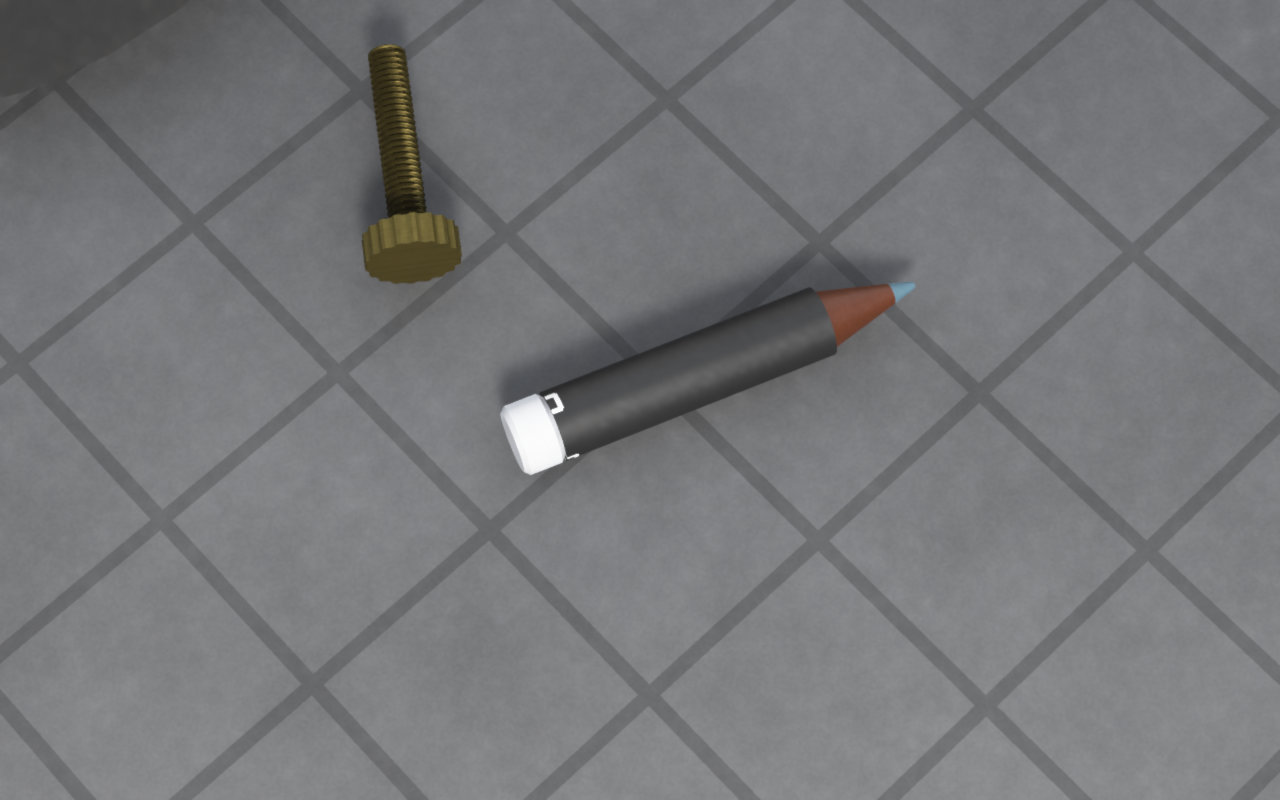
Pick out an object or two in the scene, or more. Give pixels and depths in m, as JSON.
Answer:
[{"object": "marker", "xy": [689, 372], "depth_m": 0.476}]

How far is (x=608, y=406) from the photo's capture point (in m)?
0.47

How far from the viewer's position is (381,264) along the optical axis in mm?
487

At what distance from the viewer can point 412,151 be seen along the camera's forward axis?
1.627 feet

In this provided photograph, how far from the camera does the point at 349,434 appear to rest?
0.49 metres

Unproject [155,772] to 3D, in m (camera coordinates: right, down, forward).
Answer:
(-0.090, 0.069, 0.461)

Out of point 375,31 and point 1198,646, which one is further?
point 375,31

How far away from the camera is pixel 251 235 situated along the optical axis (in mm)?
501

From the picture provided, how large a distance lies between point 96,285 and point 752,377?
0.13m

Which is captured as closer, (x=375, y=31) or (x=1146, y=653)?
(x=1146, y=653)

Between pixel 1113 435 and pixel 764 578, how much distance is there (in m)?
0.07

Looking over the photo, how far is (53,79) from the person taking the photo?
49.4 cm

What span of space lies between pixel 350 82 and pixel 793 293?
10.4 centimetres

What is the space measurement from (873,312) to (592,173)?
0.216 feet

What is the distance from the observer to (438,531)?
18.84 inches

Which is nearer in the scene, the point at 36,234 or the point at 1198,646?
the point at 1198,646

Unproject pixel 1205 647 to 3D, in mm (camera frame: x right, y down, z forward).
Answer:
(107, 47, 471)

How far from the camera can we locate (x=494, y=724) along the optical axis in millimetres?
464
